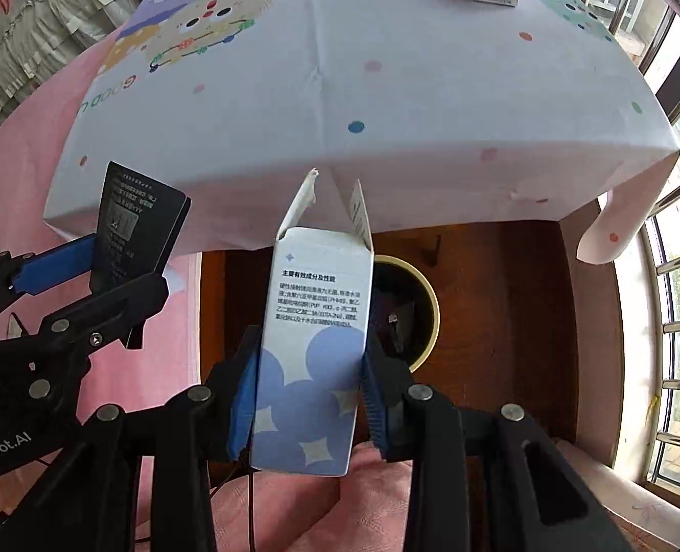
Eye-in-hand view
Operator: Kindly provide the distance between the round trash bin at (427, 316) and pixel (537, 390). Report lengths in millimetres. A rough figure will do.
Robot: 480
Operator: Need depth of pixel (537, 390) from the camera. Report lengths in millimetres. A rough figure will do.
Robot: 725
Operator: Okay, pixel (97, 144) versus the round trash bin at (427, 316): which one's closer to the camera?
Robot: pixel (97, 144)
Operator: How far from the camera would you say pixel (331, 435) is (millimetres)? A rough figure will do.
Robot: 99
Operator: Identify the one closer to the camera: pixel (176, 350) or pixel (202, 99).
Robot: pixel (202, 99)
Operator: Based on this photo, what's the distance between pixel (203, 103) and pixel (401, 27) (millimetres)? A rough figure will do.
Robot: 184
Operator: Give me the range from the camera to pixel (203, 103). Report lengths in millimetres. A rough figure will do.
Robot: 217
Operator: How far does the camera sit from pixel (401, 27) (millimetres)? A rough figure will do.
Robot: 201
